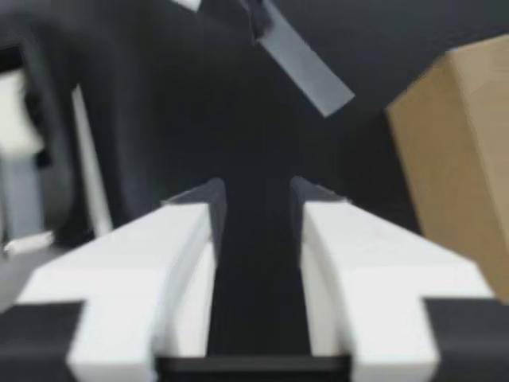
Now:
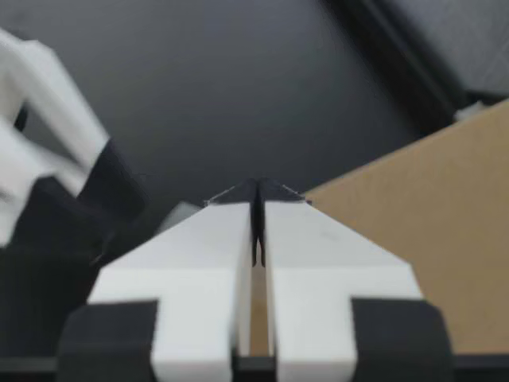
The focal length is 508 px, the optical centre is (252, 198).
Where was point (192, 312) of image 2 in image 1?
moved
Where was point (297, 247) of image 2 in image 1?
moved
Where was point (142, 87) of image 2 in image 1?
out of view
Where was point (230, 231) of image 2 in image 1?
moved
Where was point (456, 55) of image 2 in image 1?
out of view
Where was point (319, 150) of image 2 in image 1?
out of view
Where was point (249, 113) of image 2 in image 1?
out of view
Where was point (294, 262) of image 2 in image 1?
moved
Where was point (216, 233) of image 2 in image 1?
moved
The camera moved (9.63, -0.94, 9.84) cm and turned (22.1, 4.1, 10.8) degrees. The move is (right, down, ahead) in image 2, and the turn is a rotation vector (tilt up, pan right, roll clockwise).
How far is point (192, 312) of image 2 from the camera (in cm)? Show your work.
In image 1: it moved, so can't triangulate
Depth by eye ≈ 6.1 cm
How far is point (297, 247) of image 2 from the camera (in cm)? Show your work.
In image 1: it moved, so can't triangulate
Depth by eye ≈ 7.5 cm
